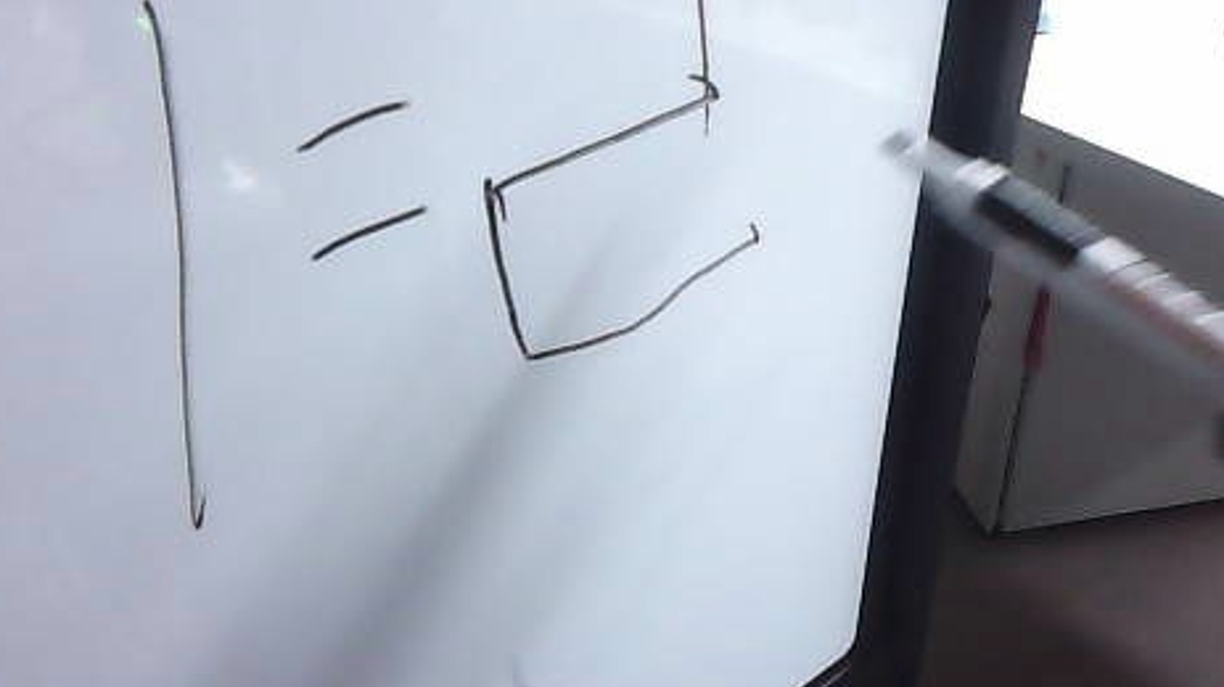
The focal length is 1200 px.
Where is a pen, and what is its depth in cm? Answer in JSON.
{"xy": [1003, 212], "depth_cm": 29.0}
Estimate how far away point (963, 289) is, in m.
0.484
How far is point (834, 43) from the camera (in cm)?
38.8
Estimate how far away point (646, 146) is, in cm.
34.7
